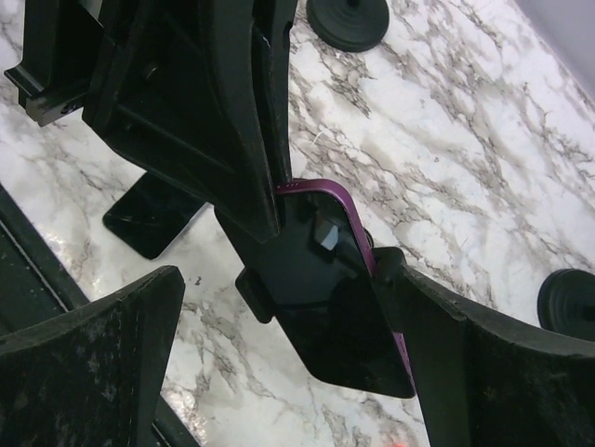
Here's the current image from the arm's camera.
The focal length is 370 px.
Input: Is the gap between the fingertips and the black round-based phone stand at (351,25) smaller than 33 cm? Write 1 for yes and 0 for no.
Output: 0
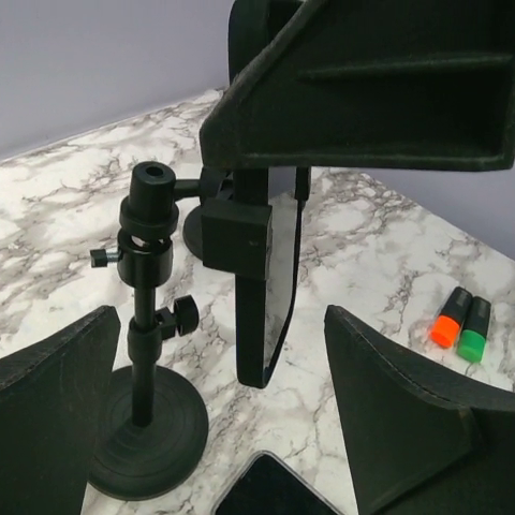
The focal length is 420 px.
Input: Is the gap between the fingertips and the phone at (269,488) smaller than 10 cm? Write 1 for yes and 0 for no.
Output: 0
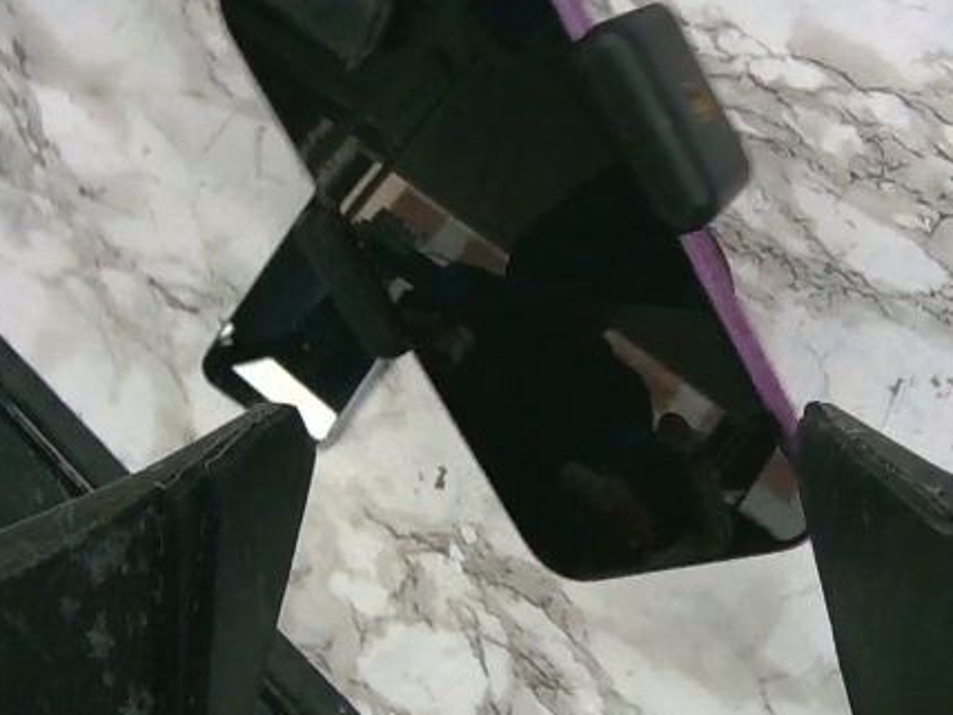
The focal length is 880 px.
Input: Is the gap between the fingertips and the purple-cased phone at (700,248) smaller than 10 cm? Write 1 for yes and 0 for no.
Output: 1
